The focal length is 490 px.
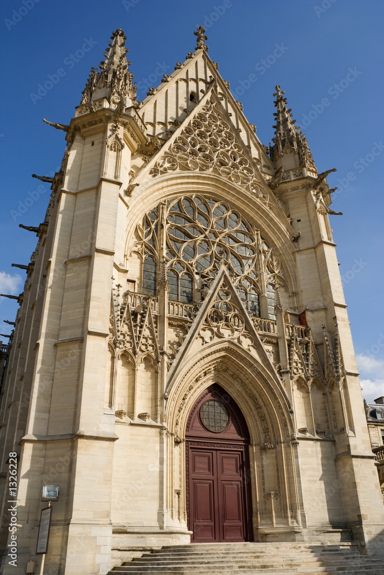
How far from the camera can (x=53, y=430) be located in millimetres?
10797

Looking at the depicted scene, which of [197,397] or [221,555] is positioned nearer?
[221,555]

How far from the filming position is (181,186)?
682 inches

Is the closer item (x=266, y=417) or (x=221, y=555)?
(x=221, y=555)

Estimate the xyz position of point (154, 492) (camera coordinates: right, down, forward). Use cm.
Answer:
(-88, 482, 1146)

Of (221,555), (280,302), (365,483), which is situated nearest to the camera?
(221,555)

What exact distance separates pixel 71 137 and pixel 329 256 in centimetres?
954

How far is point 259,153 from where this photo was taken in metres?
20.4

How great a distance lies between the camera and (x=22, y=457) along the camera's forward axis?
10.4 m

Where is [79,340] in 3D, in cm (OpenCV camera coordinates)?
(-267, 126, 1154)

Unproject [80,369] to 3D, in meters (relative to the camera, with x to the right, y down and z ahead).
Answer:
(-2.58, 1.89, 11.26)

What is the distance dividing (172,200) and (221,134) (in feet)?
13.8

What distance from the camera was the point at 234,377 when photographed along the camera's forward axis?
14.7 metres

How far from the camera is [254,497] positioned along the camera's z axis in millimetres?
13508

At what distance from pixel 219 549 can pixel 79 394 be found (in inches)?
179

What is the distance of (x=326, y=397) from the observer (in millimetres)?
14875

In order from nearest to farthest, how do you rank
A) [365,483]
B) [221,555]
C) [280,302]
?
[221,555]
[365,483]
[280,302]

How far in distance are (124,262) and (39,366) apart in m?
4.42

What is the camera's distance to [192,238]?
54.6ft

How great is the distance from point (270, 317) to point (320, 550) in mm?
7183

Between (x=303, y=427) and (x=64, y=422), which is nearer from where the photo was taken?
(x=64, y=422)

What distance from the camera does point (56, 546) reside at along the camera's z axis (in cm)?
955

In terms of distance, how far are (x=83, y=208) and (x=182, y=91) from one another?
909cm
